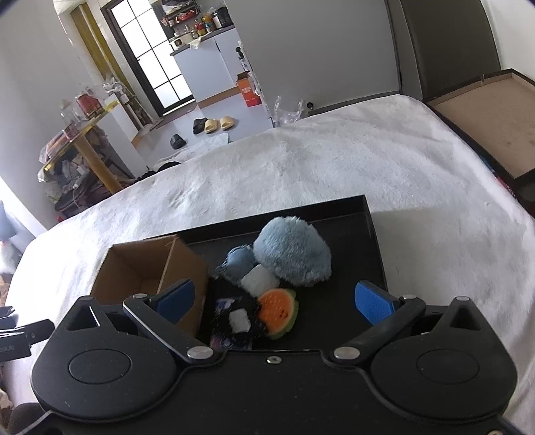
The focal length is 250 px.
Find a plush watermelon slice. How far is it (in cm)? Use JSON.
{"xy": [279, 310], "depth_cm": 24.2}
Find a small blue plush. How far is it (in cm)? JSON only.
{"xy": [239, 261], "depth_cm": 31.9}
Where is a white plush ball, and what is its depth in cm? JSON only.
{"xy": [259, 279], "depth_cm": 27.9}
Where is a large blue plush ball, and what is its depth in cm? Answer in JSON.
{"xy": [293, 256], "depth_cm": 24.5}
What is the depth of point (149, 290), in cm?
34.2
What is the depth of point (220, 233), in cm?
37.3
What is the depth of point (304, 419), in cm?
3.6
